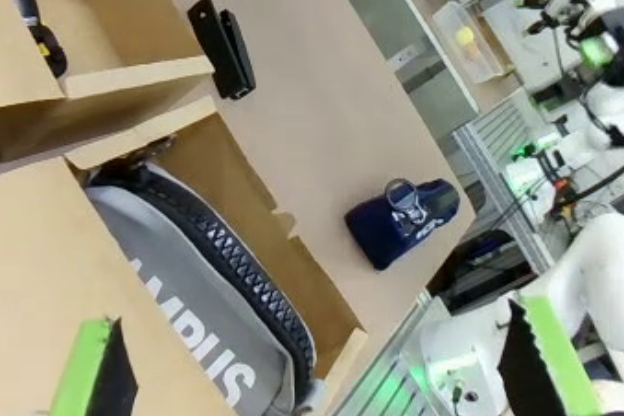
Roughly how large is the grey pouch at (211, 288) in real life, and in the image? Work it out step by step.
True span ≈ 20.1 cm
Endpoints: (120, 162), (301, 411)
Apparent span = sqrt((301 - 120)^2 + (411 - 162)^2) = 308 px
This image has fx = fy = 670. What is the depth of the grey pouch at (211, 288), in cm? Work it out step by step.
Depth = focal length * true span / apparent span = 670 * 20.1 / 308 = 43.7 cm
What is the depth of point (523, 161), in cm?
208.4
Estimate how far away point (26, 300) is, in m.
0.30
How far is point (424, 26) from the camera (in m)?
1.99
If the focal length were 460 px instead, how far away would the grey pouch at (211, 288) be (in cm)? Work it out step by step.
Depth = focal length * true span / apparent span = 460 * 20.1 / 308 = 30.0 cm
